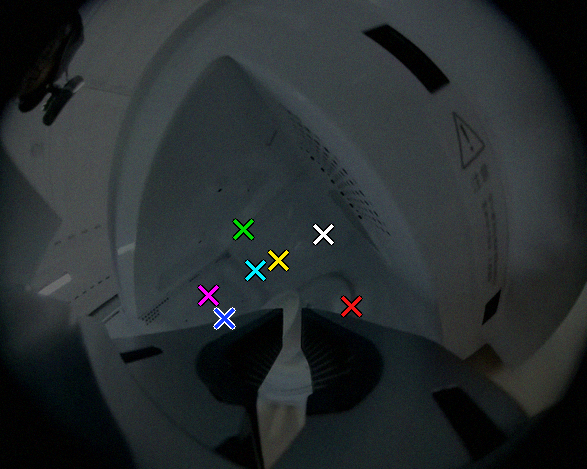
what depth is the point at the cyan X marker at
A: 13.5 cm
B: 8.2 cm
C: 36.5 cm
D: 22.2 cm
C
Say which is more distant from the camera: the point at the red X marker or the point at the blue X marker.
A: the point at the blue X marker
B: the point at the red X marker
A
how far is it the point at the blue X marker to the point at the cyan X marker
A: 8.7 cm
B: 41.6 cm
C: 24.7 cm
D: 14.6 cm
D
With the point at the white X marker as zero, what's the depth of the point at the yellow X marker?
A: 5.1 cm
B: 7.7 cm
A
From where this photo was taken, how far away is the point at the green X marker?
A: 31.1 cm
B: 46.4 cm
A
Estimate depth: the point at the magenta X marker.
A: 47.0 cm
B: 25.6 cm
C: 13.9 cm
B
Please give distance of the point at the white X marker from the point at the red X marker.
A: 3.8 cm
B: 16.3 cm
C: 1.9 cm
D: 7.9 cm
B
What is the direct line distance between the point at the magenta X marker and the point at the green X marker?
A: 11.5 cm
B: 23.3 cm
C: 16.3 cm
C
